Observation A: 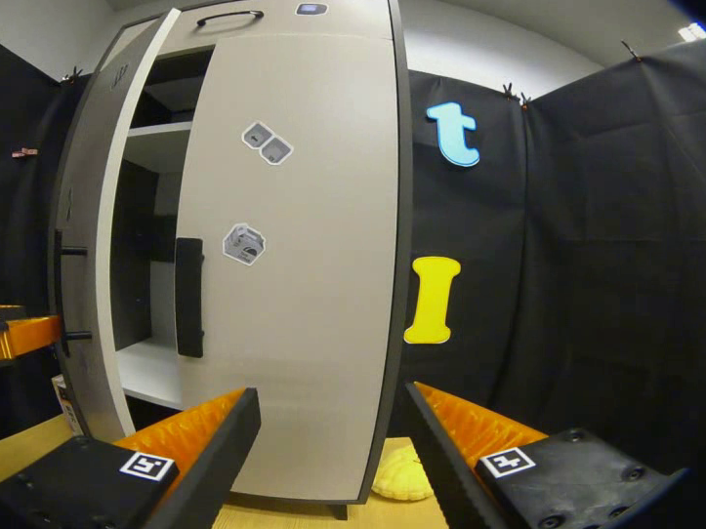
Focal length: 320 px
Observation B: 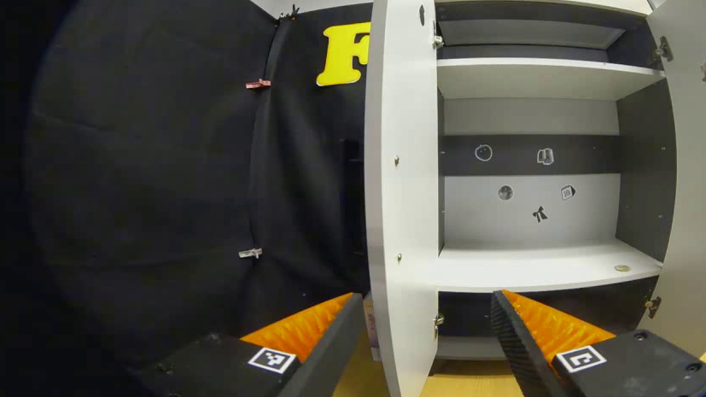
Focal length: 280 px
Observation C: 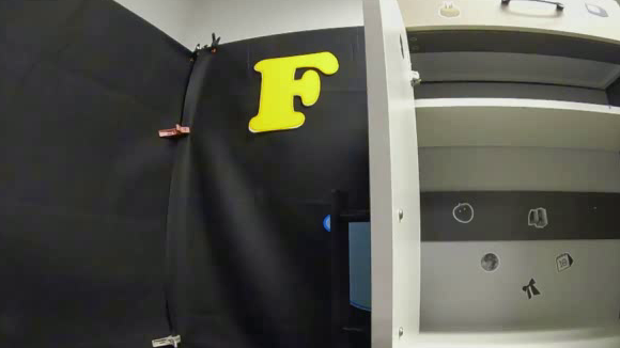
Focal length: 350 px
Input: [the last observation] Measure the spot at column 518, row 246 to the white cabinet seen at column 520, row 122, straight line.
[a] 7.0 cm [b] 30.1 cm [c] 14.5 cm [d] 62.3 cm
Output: b
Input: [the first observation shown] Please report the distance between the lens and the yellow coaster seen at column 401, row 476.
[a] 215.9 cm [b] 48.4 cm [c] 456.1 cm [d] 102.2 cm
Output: b
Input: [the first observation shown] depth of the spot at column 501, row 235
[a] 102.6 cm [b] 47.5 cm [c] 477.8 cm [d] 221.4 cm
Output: a
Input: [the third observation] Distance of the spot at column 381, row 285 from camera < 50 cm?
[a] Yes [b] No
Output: a
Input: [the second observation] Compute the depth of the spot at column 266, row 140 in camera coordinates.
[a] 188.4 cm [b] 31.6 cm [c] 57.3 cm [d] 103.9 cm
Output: d
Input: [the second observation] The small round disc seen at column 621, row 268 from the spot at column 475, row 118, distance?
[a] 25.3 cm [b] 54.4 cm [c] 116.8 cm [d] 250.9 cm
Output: b
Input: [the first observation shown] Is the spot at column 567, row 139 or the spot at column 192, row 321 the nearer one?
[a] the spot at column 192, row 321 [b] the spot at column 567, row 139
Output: a
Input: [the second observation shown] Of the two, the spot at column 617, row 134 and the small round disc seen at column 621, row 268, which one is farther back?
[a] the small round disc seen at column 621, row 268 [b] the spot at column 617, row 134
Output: b
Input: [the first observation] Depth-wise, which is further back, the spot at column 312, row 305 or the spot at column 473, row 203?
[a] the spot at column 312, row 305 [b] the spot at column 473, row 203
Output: b
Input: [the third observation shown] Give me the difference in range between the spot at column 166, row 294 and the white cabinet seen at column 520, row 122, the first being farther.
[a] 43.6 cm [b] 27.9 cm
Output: a
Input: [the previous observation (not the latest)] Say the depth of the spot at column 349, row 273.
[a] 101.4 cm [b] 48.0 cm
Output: a
